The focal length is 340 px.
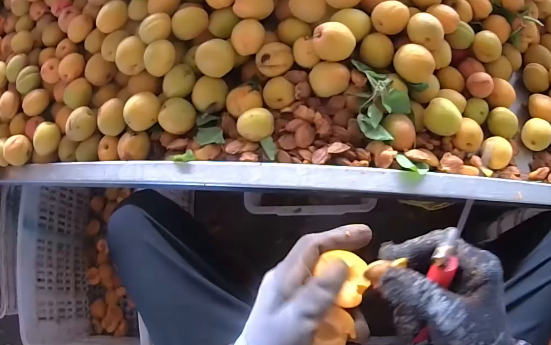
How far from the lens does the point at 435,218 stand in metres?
0.73

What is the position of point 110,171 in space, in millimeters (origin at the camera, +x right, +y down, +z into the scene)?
(-203, -6, 385)

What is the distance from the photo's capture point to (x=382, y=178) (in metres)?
0.34

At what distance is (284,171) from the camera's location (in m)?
0.35

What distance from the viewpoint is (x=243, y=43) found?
0.37 meters

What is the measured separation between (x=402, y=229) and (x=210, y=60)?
643 mm

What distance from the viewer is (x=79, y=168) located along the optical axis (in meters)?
0.40

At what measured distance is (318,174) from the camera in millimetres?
347

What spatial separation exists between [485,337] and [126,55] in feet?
1.51

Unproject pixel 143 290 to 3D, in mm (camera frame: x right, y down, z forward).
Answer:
(-153, 127, 349)

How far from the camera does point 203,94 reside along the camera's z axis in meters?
0.40

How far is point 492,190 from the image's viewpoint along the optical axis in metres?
0.32

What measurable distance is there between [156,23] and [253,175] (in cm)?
21.9

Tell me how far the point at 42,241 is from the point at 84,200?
0.22m

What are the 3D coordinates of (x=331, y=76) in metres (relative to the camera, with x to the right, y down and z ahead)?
(0.059, -0.108, 0.369)

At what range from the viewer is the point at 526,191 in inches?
12.22
